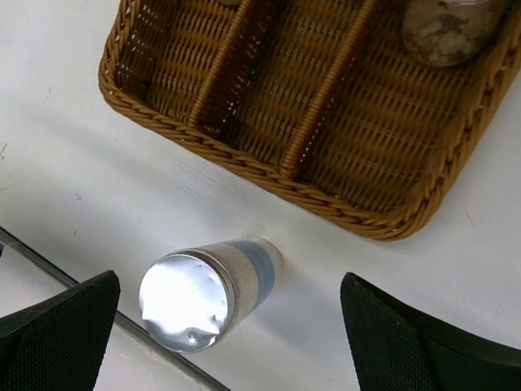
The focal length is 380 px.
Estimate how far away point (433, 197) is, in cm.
25.1
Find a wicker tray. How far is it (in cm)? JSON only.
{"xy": [300, 94], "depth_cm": 32.6}
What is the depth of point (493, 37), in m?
0.28
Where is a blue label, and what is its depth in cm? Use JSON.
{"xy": [255, 252], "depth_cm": 28.9}
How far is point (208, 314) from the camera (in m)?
0.21
